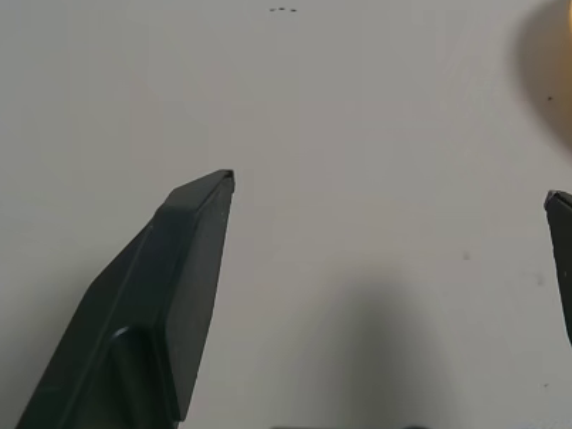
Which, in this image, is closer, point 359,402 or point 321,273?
point 359,402

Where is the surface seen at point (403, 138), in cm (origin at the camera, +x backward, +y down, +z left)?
(-20.5, -2.8, -4.4)

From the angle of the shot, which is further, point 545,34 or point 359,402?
point 545,34

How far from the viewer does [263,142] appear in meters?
0.213

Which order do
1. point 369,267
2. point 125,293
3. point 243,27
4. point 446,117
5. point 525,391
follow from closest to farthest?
point 125,293 → point 525,391 → point 369,267 → point 446,117 → point 243,27

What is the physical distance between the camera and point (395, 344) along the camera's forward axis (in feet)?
0.509

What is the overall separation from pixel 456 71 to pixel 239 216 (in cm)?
11.0

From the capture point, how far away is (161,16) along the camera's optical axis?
276mm

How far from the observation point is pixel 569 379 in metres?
0.141

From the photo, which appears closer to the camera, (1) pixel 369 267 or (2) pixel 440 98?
(1) pixel 369 267

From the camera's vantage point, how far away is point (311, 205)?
0.625 feet

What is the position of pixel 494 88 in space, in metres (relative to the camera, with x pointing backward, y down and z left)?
(-0.216, -0.051, -0.084)

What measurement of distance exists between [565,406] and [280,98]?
0.150m

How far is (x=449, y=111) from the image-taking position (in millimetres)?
211

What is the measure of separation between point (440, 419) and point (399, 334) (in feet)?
0.082

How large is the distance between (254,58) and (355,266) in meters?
0.117

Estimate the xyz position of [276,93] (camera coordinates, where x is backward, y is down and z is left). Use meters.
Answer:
(-0.230, -0.050, 0.004)

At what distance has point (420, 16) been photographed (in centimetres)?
25.2

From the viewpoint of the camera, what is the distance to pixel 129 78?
247 mm

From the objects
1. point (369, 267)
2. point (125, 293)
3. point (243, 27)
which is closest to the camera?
point (125, 293)

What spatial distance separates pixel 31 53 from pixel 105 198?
4.35 inches

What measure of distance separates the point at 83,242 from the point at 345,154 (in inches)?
3.68

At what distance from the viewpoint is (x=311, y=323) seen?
0.163m
